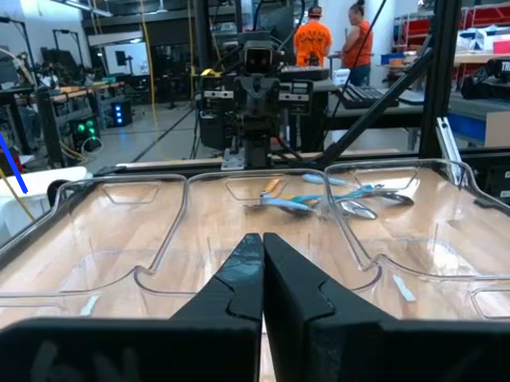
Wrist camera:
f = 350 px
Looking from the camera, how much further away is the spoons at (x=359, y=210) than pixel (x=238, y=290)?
497 mm
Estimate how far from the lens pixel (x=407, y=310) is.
354 mm
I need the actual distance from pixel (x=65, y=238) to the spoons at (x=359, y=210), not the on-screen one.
470 mm
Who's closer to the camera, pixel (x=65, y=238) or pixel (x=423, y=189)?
pixel (x=65, y=238)
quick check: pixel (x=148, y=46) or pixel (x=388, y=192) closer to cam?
pixel (x=388, y=192)
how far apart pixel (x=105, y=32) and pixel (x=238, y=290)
5291 mm
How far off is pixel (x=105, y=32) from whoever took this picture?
4465 mm
